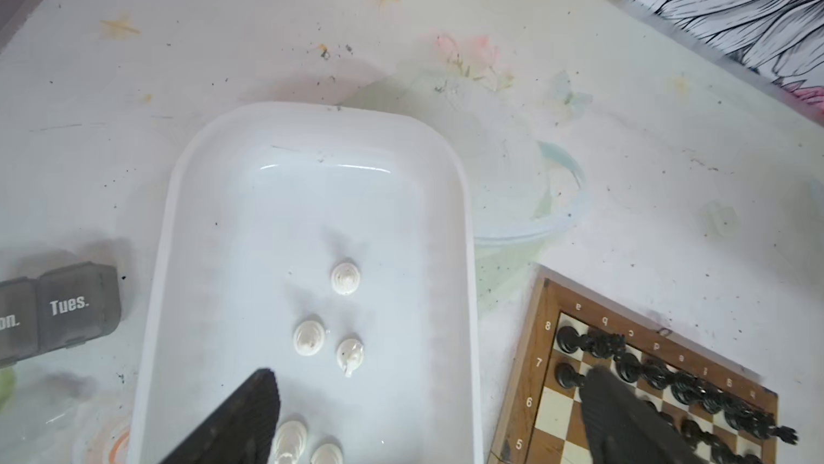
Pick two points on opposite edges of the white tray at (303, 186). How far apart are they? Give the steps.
Real span ~ 16.3 cm
Opposite edges: (151, 300), (475, 327)
Span in pixels = sqrt((475 - 151)**2 + (327 - 300)**2) = 325 px
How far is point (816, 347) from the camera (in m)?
0.365
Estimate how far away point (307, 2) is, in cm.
30.5
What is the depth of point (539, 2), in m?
0.375
